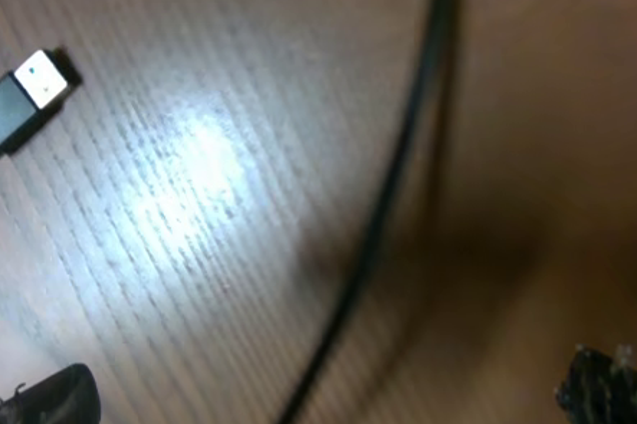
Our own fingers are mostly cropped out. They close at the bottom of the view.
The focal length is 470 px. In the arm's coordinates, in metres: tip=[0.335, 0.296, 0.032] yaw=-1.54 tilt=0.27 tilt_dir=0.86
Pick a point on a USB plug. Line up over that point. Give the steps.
USB plug: at (13, 98)
Spot straight below the gripper: (348, 315)
Gap right in the image ≈ -0.099 m
Gap up in the image ≈ 0.062 m
Image right, in the arm's axes = (cos(yaw), sin(yaw)) = (cos(-1.54), sin(-1.54)) = (0.031, -1.000)
Image up, in the arm's axes = (-sin(yaw), cos(yaw)) = (1.000, 0.031)
Move = gap right · image right + gap up · image up = -0.099 · (0.031, -1.000) + 0.062 · (1.000, 0.031) = (0.059, 0.101) m
Goal = tip + move = (0.335, 0.296) + (0.059, 0.101) = (0.394, 0.397) m
Distance to move = √(0.059² + 0.101²) = 0.117 m
Lined up before moving (within 0.02 m)? 0.117 ≥ 0.02, so no
